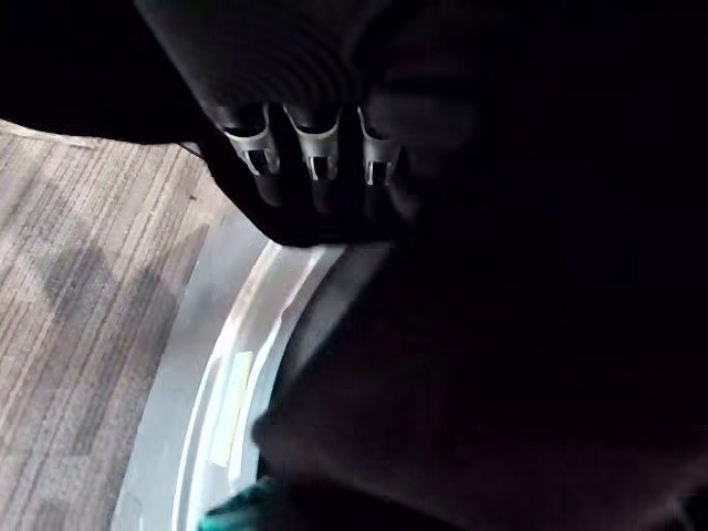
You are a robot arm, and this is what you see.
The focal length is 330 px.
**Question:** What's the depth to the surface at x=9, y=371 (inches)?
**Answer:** Measured from the camera, the surface at x=9, y=371 is 13.8 in away.

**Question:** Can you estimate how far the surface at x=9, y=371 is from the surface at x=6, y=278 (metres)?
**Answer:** The distance of the surface at x=6, y=278 from the surface at x=9, y=371 is about 0.102 m.

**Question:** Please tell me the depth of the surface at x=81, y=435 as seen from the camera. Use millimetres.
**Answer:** From the viewpoint of this photo, the surface at x=81, y=435 is 380 mm away.

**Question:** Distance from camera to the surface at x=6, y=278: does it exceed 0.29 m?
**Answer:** yes

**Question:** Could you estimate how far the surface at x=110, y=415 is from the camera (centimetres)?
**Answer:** Seen from the camera, the surface at x=110, y=415 lies at a depth of 40.1 cm.

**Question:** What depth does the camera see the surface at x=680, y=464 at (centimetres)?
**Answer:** The surface at x=680, y=464 is at a depth of 9.0 cm.

